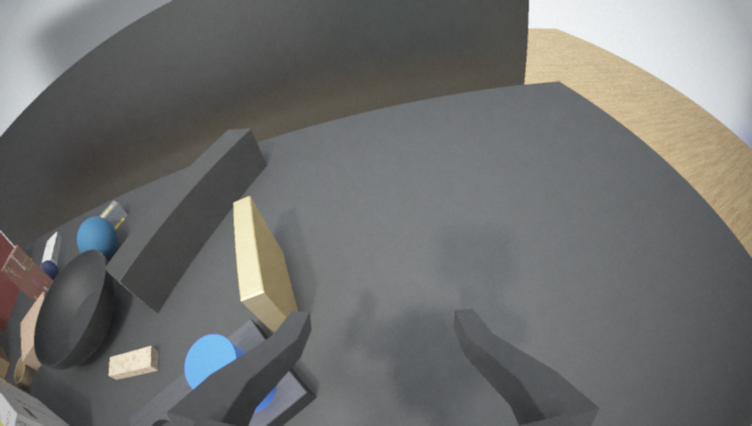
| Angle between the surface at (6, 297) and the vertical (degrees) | 0 deg |
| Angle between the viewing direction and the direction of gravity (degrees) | 45 deg |
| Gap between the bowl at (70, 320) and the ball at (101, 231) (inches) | 0.3 inches |
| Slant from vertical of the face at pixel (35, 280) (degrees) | 0 deg |
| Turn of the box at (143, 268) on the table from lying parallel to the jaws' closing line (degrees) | 71 deg |
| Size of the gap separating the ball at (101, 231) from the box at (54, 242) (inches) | 6.7 inches |
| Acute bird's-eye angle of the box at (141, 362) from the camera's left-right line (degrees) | 21 deg |
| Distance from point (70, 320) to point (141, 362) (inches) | 7.4 inches |
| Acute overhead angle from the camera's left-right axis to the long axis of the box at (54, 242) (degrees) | 48 deg |
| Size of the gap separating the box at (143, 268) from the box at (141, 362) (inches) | 1.7 inches |
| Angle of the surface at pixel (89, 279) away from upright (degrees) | 45 deg |
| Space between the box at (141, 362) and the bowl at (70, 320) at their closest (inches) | 0.9 inches |
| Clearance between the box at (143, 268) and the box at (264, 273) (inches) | 3.7 inches |
